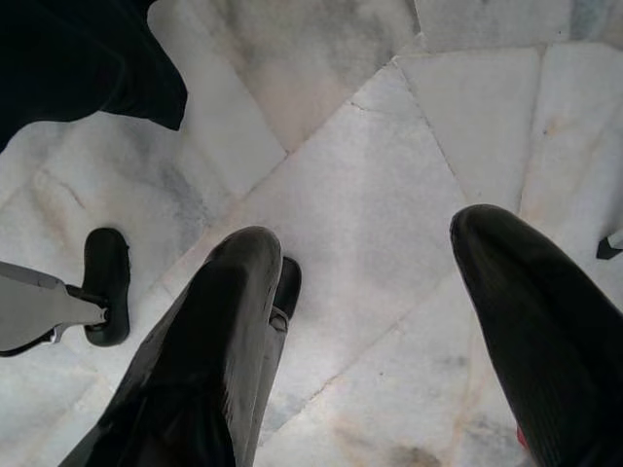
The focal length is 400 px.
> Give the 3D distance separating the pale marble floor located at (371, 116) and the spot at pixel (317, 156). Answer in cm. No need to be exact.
11 cm
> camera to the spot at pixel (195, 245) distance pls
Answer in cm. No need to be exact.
65 cm
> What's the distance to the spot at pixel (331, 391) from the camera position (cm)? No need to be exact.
66 cm
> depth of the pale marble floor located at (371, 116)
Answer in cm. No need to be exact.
63 cm
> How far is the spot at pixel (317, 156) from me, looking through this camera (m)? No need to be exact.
0.63 m
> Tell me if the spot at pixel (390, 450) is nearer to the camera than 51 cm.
no
